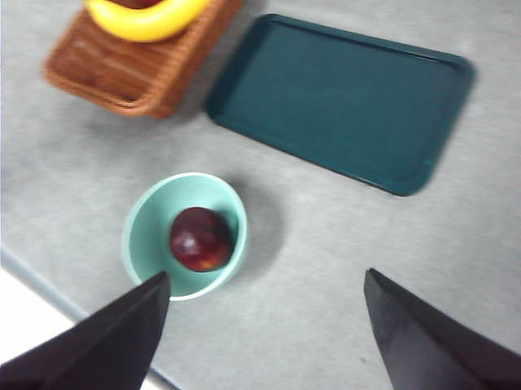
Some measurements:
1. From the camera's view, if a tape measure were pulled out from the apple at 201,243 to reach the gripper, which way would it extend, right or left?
Right
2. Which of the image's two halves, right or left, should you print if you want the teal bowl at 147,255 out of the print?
Right
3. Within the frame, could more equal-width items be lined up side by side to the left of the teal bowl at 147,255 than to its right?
No
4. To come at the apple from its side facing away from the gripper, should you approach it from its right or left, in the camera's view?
Left
